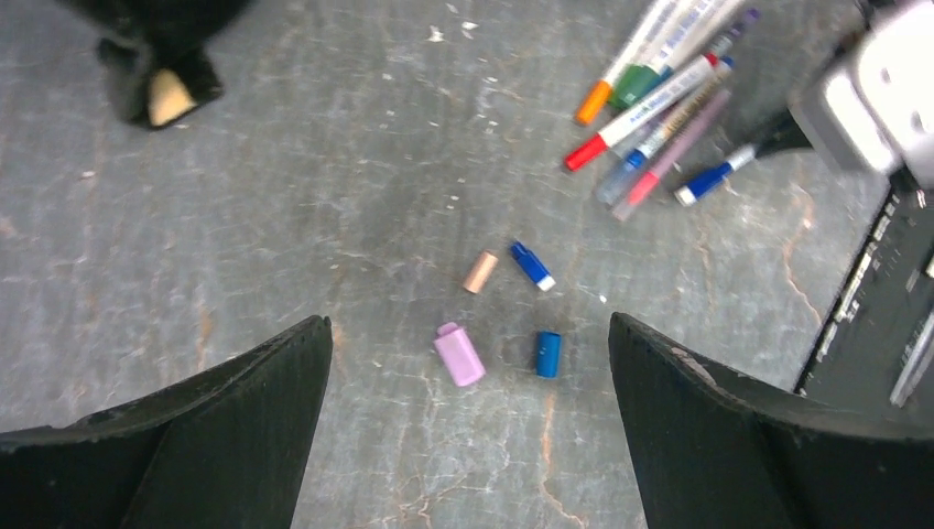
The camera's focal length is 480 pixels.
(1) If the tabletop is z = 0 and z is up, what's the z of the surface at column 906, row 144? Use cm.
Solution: 18.1 centimetres.
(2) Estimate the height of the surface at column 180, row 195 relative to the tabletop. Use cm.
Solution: 0.0 centimetres.
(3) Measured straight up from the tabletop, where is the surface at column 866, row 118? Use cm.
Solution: 17.6 centimetres.
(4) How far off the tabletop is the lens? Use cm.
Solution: 35.1 centimetres.
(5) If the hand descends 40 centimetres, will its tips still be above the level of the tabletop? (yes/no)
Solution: No.
